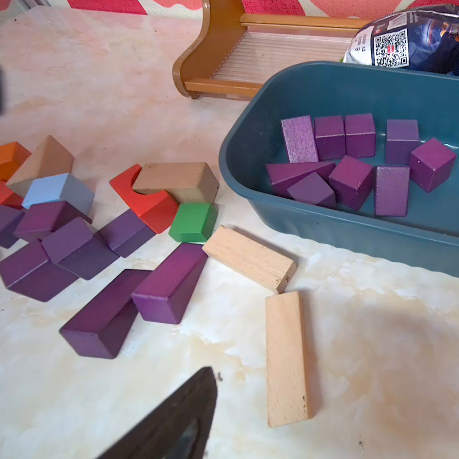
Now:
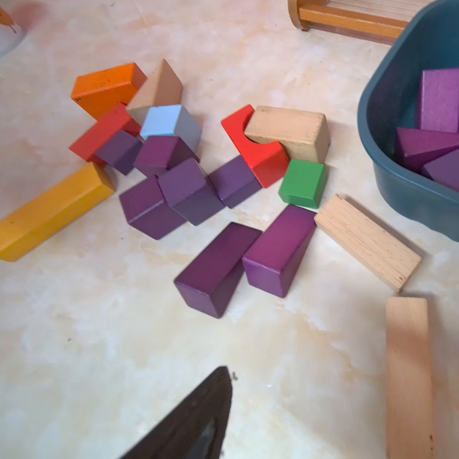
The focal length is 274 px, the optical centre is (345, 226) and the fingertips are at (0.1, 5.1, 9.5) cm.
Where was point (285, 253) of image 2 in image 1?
[173, 282]
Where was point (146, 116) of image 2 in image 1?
[29, 188]
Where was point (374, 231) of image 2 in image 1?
[254, 248]
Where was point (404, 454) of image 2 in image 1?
[282, 417]
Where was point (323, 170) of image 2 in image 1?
[210, 208]
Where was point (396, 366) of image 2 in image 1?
[273, 350]
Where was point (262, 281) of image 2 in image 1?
[155, 313]
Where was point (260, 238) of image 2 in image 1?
[150, 275]
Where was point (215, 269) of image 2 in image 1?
[105, 311]
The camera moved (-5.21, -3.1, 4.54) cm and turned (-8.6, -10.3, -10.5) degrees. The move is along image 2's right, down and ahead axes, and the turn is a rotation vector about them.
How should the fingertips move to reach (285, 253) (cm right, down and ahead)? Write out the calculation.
Match in image 1: (173, 282)
Lens distortion: small
Corrected for the turn = (173, 282) rotated by (8.6, 10.3, 10.5) degrees = (234, 213)
Disparity in x = 234 - 285 = -51 px
Pixels from centre = 234 - 345 = -111 px
Depth = (focal length * move right - pixels from centre * move ahead) / disparity = (274 * (-5.21) - (-111) * 4.54) / (-51) = (-1427.54 - (-503.94)) / (-51) = -923.6 / (-51) = 18.1 cm
Right of the camera: about -4.0 cm
Down from the camera: about 1.6 cm
From the fingertips = (right, down, depth) - fingertips = (-4.0, 1.6, 18.1) - (0.1, 5.1, 9.5) = (-4.1, -3.5, 8.6) cm
Between the fingers? no
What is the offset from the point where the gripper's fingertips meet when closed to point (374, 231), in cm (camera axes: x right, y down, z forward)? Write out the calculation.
Match in image 1: (254, 248)
Lens distortion: small
Corrected for the turn = (254, 248) rotated by (8.6, 10.3, 10.5) degrees = (307, 195)
Disparity in x = 307 - 374 = -67 px
Pixels from centre = 307 - 345 = -38 px
Depth = (focal length * move right - pixels from centre * move ahead) / disparity = (274 * (-5.21) - (-38) * 4.54) / (-67) = (-1427.54 - (-172.52)) / (-67) = -1255.02 / (-67) = 18.7 cm
Right of the camera = (x - centre x) * depth / focal length = (374 - 345) * 18.7 / 274 = 2.0 cm
Down from the camera = (y - centre y) * depth / focal length = (231 - 226) * 18.7 / 274 = 0.3 cm
From the fingertips = (right, down, depth) - fingertips = (2.0, 0.3, 18.7) - (0.1, 5.1, 9.5) = (1.9, -4.8, 9.2) cm
Between the fingers? no
